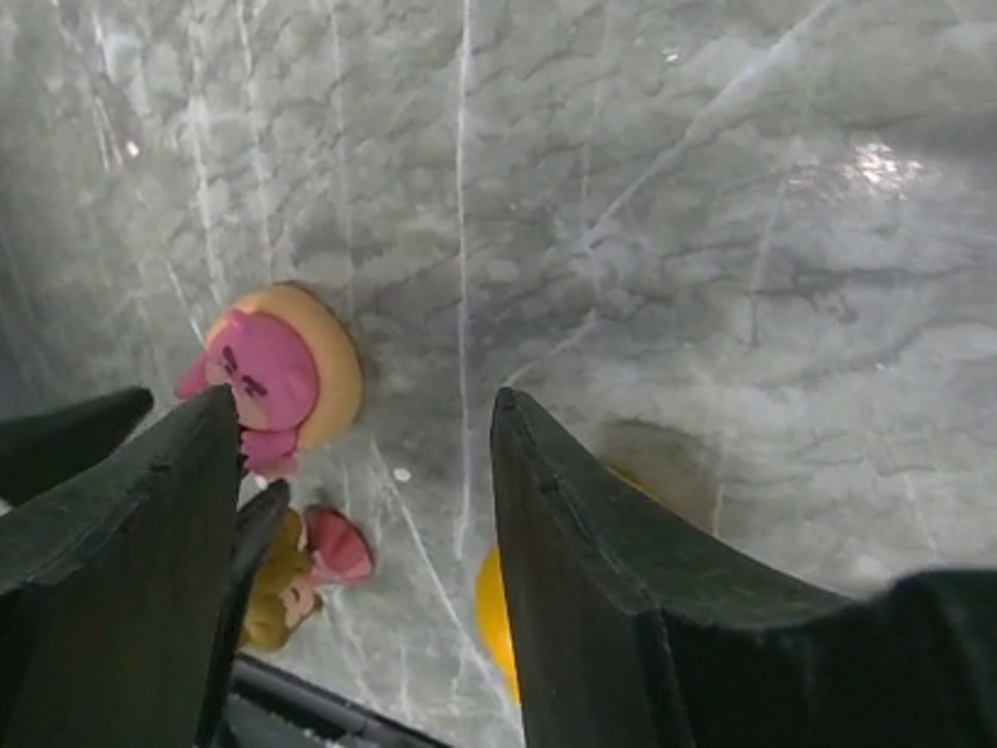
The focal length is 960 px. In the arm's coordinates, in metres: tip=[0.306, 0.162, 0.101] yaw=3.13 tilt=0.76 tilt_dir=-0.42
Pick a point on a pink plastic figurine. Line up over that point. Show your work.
Pink plastic figurine: pixel (283, 352)
Spot straight below the gripper: (648, 203)
Gap right in the image ≈ -0.094 m
Gap up in the image ≈ -0.073 m
Image right, in the arm's axes = (cos(yaw), sin(yaw)) = (cos(3.13), sin(3.13)) = (-1.000, 0.012)
Image up, in the arm's axes = (-sin(yaw), cos(yaw)) = (-0.012, -1.000)
Move = gap right * image right + gap up * image up = -0.094 * (-1.000, 0.012) + (-0.073) * (-0.012, -1.000) = (0.095, 0.072) m
New position = tip + move = (0.306, 0.162) + (0.095, 0.072) = (0.401, 0.234) m
Distance to move = sqrt(0.095^2 + 0.072^2) = 0.119 m
Lined up already (within 0.02 m)? 0.119 >= 0.02, so no
